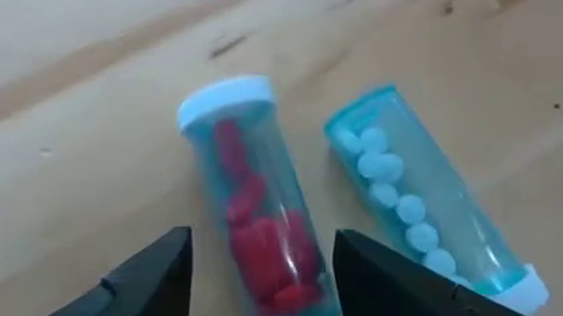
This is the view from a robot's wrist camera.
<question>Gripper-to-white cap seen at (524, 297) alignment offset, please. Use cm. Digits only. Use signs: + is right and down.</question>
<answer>(+5.2, +0.1)</answer>
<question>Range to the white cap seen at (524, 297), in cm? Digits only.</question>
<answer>9.2</answer>
